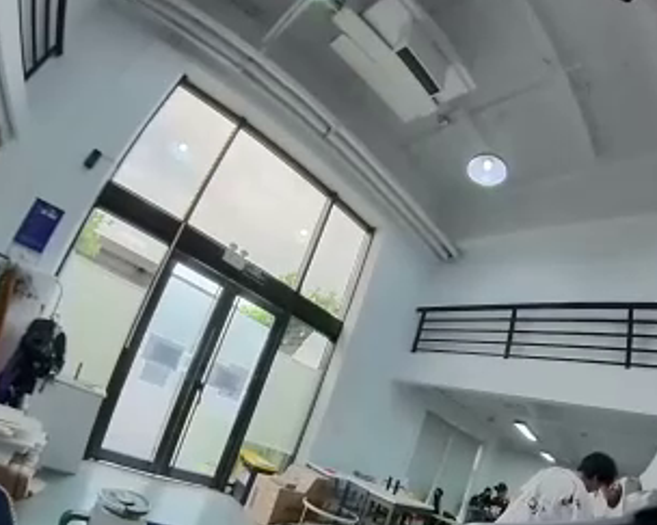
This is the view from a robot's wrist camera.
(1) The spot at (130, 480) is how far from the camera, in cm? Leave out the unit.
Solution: 228.3
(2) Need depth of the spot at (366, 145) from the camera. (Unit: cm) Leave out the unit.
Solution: 505.4
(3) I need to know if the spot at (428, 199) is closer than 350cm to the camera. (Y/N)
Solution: N
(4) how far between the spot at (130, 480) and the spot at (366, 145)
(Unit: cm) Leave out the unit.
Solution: 526.1
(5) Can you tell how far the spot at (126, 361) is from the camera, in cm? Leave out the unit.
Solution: 284.2
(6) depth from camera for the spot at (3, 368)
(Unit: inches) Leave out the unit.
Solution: 69.1
